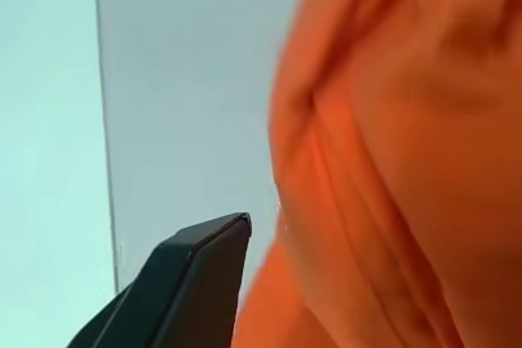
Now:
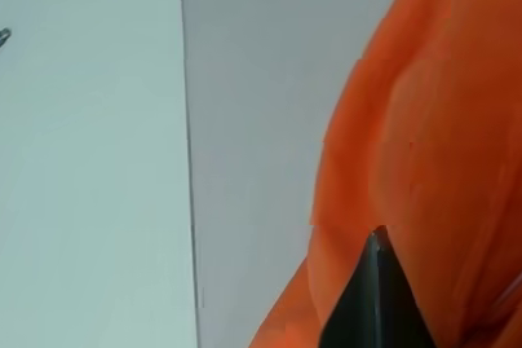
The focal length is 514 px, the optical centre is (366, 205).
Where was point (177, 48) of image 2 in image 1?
[90, 99]
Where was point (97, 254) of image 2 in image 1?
[4, 327]
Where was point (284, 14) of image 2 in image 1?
[204, 65]
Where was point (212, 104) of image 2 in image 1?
[129, 160]
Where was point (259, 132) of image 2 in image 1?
[180, 191]
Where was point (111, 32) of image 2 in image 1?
[17, 81]
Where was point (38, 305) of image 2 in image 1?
out of view
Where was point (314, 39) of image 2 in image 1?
[236, 91]
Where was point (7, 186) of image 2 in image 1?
out of view
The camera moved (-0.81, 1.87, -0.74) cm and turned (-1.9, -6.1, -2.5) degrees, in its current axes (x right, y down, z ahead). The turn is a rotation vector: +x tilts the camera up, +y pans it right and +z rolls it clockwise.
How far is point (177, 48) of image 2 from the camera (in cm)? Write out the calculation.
In image 1: (90, 99)
Lens distortion: small
Corrected for the turn = (90, 99) rotated by (1.9, 6.1, 2.5) degrees = (160, 76)
Parallax in y = 76 − 48 = 28 px
Pixels from centre = 76 − 205 = -129 px
Depth = (focal length × move down − pixels from centre × move ahead) ÷ parallax = (514 × 1.87 − (-129) × (-0.74)) ÷ 28 = (961.18 − 95.46) ÷ 28 = 865.72 ÷ 28 = 30.9 cm
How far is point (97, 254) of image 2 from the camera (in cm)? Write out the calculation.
In image 1: (4, 327)
Lens distortion: too large to triangulate
Depth ≈ 29.0 cm
